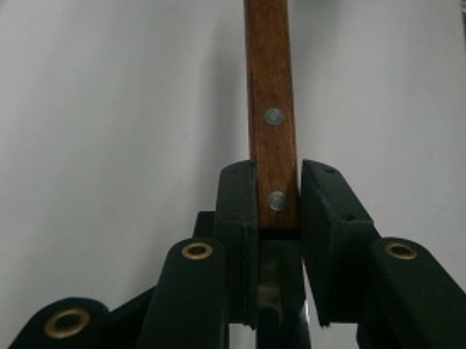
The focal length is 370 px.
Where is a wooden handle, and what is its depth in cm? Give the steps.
Position in the image: (271, 128)
Endpoints: (248, 106), (291, 103)
Size in pixels = sqrt((291 - 248)^2 + (106 - 103)^2) = 43 px
Real size ≈ 1.2 cm
Depth = focal length * real size / size in pixels = 370 * 1.2 / 43 = 10.3 cm
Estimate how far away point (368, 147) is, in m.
0.163
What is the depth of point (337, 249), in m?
0.070
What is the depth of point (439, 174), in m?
0.160
